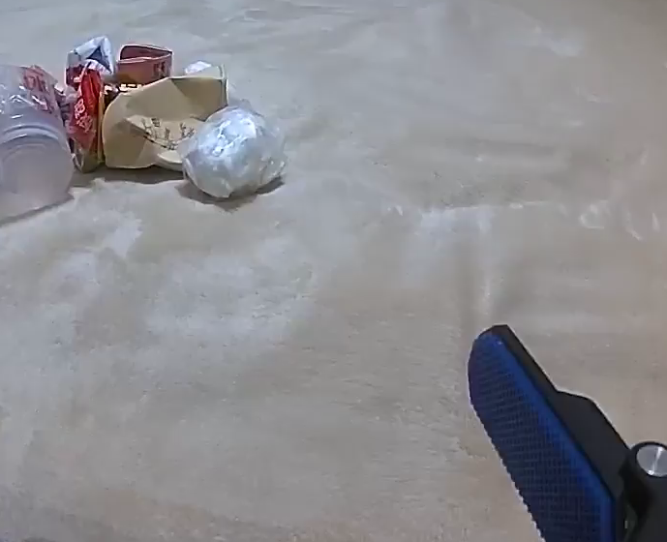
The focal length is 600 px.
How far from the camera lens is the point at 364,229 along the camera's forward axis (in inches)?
12.98

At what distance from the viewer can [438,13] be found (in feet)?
2.099

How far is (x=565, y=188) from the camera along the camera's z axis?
15.01 inches

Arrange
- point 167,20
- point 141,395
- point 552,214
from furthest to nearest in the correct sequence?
point 167,20
point 552,214
point 141,395

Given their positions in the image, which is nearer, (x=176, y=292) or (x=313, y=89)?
(x=176, y=292)

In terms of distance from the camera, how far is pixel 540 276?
12.19 inches

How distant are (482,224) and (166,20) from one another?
430mm

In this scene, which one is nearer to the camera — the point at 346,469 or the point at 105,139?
the point at 346,469

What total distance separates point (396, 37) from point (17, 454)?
1.653 ft

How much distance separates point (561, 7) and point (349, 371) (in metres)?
0.708

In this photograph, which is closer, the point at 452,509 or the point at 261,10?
the point at 452,509

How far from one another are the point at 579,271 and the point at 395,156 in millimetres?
150

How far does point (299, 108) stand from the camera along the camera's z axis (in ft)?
1.433

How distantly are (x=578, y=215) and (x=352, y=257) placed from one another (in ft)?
0.512

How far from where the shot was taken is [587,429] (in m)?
0.081

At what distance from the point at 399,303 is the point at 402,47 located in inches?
13.62

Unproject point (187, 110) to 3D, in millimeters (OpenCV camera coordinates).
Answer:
(-94, -103, 366)

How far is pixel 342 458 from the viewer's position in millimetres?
239

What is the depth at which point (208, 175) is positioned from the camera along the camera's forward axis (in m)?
0.324

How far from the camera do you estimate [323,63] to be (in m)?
0.502

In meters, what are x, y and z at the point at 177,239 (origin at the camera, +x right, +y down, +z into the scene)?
(-0.082, -0.016, 0.308)

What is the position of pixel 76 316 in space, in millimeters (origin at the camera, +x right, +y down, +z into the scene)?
(-124, 25, 273)

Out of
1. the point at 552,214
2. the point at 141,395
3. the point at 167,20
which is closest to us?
the point at 141,395
